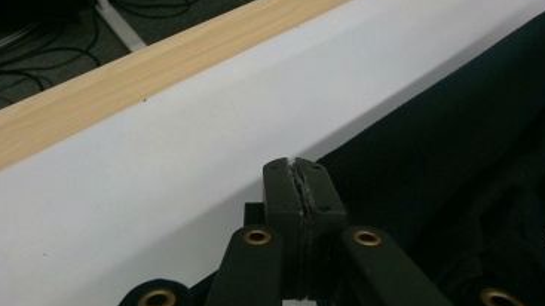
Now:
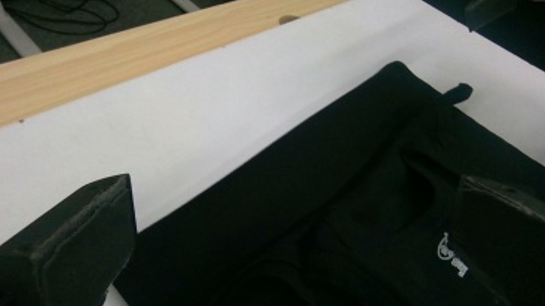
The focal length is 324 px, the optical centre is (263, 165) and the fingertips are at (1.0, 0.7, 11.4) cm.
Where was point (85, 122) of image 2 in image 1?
[190, 100]
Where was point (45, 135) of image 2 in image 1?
[162, 111]
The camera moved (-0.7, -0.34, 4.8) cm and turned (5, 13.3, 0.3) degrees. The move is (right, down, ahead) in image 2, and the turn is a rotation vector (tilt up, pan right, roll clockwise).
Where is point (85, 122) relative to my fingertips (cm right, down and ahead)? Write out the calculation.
Match in image 1: (190, 100)
Lens distortion: small, but the point shifts too little to triangulate reliably
Depth ≈ 25.1 cm
Right of the camera = (x − centre x) × depth / focal length = (85 − 263) × 25.1 / 324 = -13.8 cm
Down from the camera = (y − centre y) × depth / focal length = (122 − 165) × 25.1 / 324 = -3.3 cm
Offset = (right, down, depth) − fingertips = (-13.8, -3.3, 25.1) − (1.0, 0.7, 11.4) = (-14.8, -4.0, 13.7) cm
Is that point where the fingertips would close? no
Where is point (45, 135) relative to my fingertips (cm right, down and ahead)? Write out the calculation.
Match in image 1: (162, 111)
Lens distortion: small
With the camera's turn undone = (162, 111) rotated by (-5, -13.3, -0.3) degrees = (73, 136)
Parallax in x = 73 − 45 = 28 px
Pixels from centre = 73 − 263 = -190 px
Depth = (focal length × move right − pixels from centre × move ahead) / parallax = (324 × (-0.7) − (-190) × 4.8) / 28 = (-226.8 − (-912)) / 28 = 685.2 / 28 = 24.5 cm
Right of the camera ≈ -16.7 cm
Down from the camera ≈ -2.2 cm
Offset = (right, down, depth) − fingertips = (-16.7, -2.2, 24.5) − (1.0, 0.7, 11.4) = (-17.7, -2.9, 13.1) cm
Is that point where the fingertips would close? no
